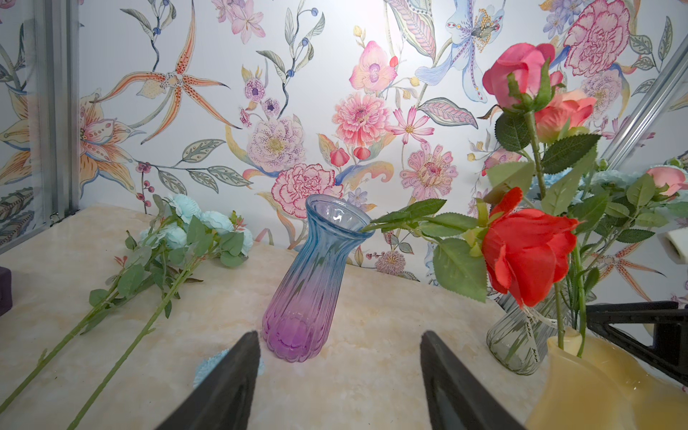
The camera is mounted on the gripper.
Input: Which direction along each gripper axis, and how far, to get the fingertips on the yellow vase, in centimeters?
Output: 21.0 cm to the right, 12.3 cm down, 4.8 cm forward
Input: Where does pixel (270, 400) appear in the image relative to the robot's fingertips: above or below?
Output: below
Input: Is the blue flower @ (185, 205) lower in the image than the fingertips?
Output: no
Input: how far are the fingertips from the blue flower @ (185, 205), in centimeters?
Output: 41.9 cm
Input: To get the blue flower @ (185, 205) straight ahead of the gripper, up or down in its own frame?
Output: down
